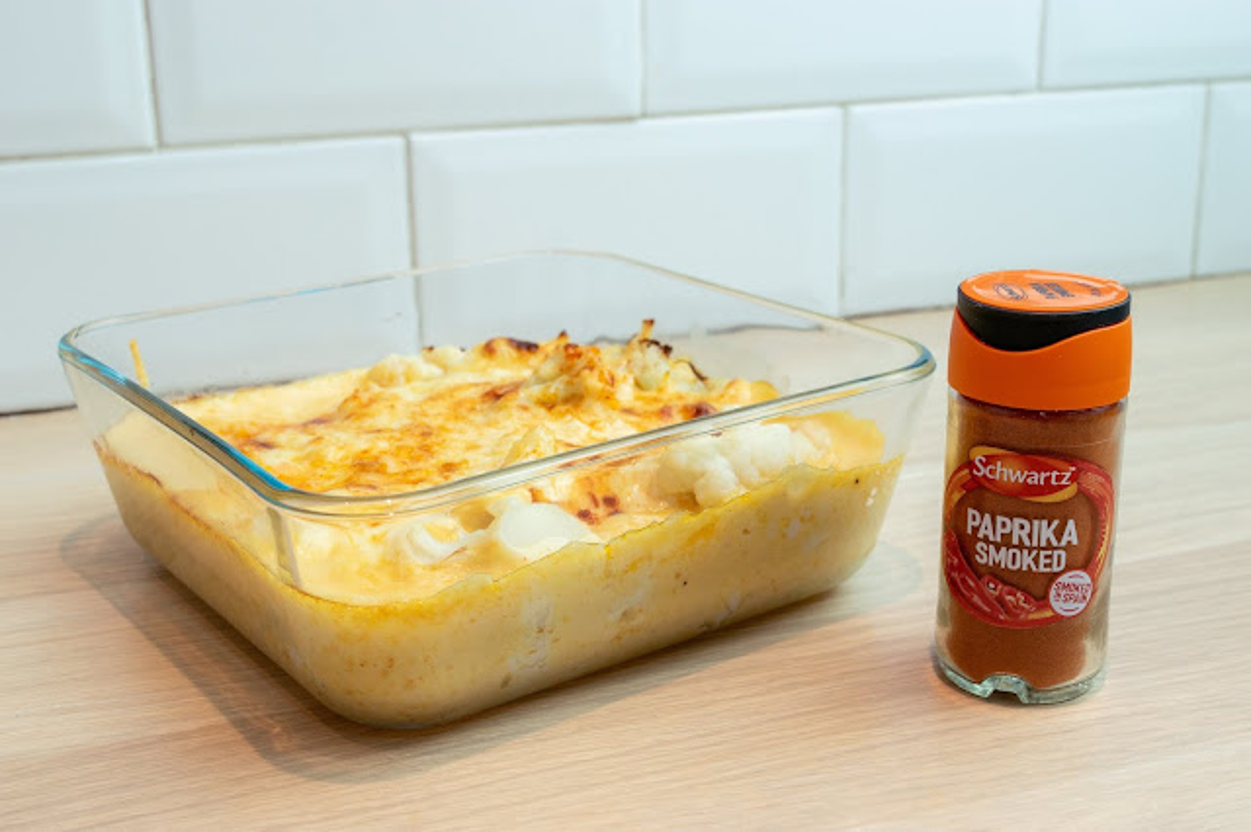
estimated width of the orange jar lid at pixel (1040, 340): 4.4 cm
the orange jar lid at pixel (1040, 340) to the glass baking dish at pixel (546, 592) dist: 14.0 cm
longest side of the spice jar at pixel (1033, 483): 10.7 cm
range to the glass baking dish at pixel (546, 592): 53.3 cm
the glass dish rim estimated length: 21.8 cm
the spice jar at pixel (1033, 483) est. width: 4.2 cm
